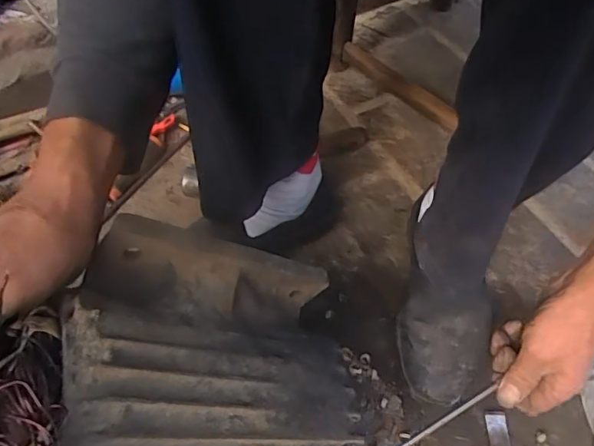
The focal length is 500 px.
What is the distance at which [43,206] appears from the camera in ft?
0.897

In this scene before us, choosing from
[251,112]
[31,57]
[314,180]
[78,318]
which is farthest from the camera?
[31,57]

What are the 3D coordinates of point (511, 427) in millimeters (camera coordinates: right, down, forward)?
(222, 213, 507)

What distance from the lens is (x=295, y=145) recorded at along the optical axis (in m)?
0.482

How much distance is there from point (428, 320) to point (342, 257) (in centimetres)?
14.9

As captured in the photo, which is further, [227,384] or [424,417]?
[424,417]

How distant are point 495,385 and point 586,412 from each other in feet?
0.391

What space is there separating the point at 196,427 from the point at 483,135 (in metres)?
0.262

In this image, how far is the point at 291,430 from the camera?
0.305 m

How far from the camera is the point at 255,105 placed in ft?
1.338

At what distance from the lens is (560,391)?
429 mm

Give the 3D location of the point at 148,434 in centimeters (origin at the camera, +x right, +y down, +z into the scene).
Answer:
(-7.6, 10.9, 25.0)

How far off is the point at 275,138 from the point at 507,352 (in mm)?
290

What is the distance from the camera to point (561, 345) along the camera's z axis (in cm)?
41.2

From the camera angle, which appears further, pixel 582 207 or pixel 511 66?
pixel 582 207

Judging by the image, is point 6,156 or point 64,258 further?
point 6,156

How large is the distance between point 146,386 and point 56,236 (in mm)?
94

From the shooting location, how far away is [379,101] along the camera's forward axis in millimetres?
812

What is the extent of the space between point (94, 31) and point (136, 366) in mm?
223

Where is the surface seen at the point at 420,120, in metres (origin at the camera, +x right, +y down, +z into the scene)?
(0.192, -0.157, 0.787)

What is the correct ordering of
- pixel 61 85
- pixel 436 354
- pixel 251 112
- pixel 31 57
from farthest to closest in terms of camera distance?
pixel 31 57 > pixel 436 354 > pixel 251 112 > pixel 61 85

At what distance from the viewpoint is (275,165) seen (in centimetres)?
47.4

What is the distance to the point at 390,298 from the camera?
1.982ft
